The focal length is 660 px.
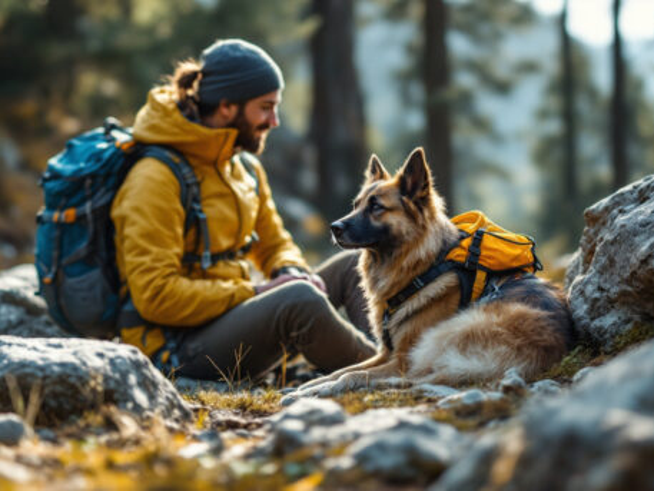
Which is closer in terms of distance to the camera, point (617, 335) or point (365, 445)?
point (365, 445)

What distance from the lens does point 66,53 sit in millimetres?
13865

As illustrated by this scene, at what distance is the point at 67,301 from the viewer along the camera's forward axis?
474 centimetres

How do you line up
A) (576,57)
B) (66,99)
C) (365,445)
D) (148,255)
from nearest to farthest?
(365,445) → (148,255) → (66,99) → (576,57)

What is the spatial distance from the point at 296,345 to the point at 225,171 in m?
1.48

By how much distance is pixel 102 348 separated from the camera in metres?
3.34

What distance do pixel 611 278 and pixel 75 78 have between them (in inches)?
544

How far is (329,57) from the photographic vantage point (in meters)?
16.2

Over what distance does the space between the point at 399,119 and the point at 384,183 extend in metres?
43.2

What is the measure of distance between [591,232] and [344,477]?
336 cm

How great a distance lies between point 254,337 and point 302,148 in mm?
20111

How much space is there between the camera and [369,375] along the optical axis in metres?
4.36

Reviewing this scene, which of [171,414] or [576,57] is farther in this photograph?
[576,57]

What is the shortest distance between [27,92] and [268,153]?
9.71 meters

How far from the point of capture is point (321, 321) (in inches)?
189

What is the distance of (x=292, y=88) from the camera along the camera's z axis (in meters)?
32.2

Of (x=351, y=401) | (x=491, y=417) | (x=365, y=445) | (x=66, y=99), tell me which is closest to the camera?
(x=365, y=445)

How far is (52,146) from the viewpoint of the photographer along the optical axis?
15263mm

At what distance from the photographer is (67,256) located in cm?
472

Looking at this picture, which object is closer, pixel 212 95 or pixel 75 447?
pixel 75 447

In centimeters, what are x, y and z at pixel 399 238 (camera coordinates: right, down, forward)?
(52, -5, 475)

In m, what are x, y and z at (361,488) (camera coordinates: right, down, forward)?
(0.11, 0.76, 2.08)

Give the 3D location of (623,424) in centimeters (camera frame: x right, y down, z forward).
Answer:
(71, 43, 161)
